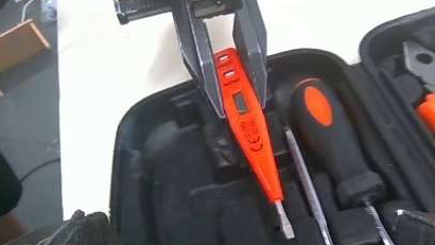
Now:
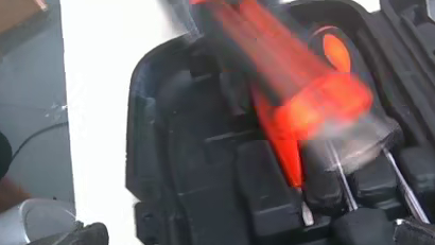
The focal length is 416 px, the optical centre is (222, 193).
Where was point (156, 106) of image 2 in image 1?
[141, 159]
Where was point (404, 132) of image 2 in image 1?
[386, 185]
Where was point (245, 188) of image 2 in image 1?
[228, 244]
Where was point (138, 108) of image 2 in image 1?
[123, 162]
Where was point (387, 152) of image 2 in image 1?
[370, 205]
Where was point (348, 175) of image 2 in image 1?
[331, 230]
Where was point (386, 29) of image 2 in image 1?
[366, 82]
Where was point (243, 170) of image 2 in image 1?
[226, 225]
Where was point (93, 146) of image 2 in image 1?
[82, 197]
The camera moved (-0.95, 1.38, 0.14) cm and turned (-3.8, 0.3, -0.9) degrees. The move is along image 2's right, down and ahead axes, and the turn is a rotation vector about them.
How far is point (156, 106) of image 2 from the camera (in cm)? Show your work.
Same point in image 1: (141, 159)
Lens distortion: small
Corrected for the turn = (141, 159) rotated by (3.8, -0.3, 0.9) degrees = (139, 130)
Shift in y = 130 - 106 = 24 px
Pixels from centre = 130 - 193 = -63 px
Depth = (focal length * move down - pixels from centre * move ahead) / shift = (416 * 1.38 - (-63) * 0.14) / 24 = (574.08 - (-8.82)) / 24 = 582.9 / 24 = 24.3 cm
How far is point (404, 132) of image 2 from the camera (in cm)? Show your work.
Same point in image 1: (386, 185)
Lens distortion: small
Corrected for the turn = (386, 185) rotated by (3.8, -0.3, 0.9) degrees = (384, 160)
Shift in y = 160 - 132 = 28 px
Pixels from centre = 160 - 193 = -33 px
Depth = (focal length * move down - pixels from centre * move ahead) / shift = (416 * 1.38 - (-33) * 0.14) / 28 = (574.08 - (-4.62)) / 28 = 578.7 / 28 = 20.7 cm
